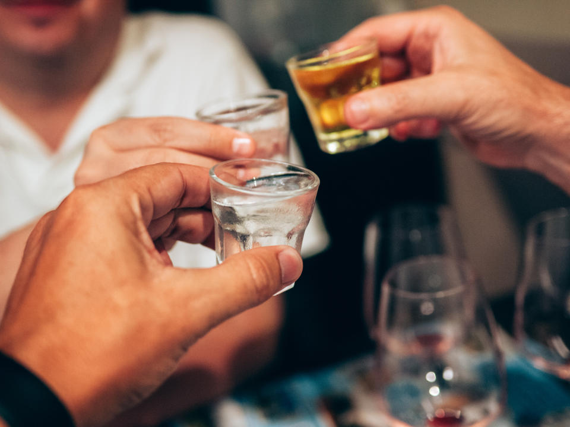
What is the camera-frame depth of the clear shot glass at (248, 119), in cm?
42.7
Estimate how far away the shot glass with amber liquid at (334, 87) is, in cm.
45.1
